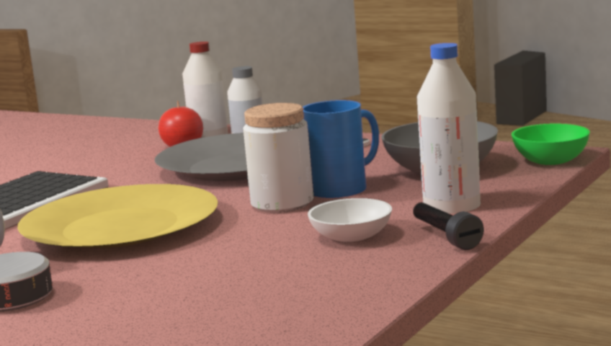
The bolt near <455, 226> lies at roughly 1.16 meters from the camera.
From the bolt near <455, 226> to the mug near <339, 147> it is 0.26 meters.
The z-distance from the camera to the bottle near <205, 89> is 1.72 meters.
